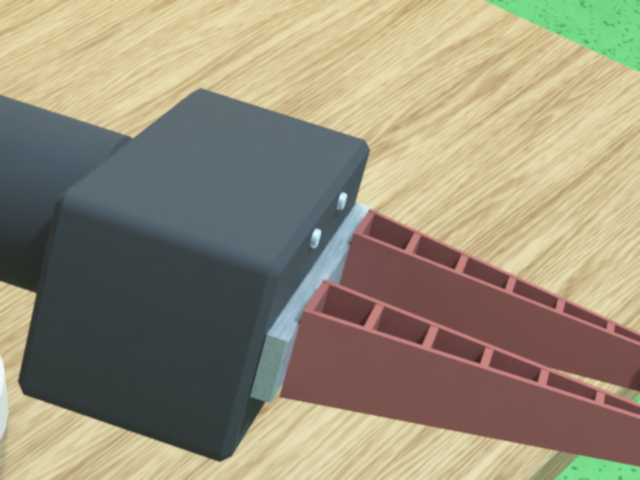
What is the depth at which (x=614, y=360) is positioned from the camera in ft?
1.537

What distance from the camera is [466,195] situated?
1.103 m

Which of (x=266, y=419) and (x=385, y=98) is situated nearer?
(x=266, y=419)

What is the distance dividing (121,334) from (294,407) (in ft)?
1.797

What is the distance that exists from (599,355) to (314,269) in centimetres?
8.6

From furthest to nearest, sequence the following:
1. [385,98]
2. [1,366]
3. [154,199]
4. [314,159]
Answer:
[385,98] → [1,366] → [314,159] → [154,199]

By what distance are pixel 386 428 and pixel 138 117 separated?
1.089 feet

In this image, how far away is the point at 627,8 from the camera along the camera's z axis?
295.6 cm

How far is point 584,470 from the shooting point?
2.121m

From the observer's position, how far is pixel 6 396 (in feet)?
3.047

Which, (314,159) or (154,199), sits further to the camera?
(314,159)

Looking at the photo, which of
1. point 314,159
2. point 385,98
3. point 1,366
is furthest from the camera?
point 385,98

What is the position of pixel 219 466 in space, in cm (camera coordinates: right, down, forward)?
(-5.5, 12.4, 91.5)

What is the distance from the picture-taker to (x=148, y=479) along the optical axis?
2.974 feet

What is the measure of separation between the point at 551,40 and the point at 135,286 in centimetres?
88.6

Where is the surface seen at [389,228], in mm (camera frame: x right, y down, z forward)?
(21, -3, 493)

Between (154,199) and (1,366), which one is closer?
(154,199)

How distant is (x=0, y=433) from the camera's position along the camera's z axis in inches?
36.13

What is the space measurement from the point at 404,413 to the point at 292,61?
0.813 m

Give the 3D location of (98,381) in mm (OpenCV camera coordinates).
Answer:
(-55, 35, 415)

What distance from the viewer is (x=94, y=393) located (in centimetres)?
41.6

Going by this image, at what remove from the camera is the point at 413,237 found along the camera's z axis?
0.486m
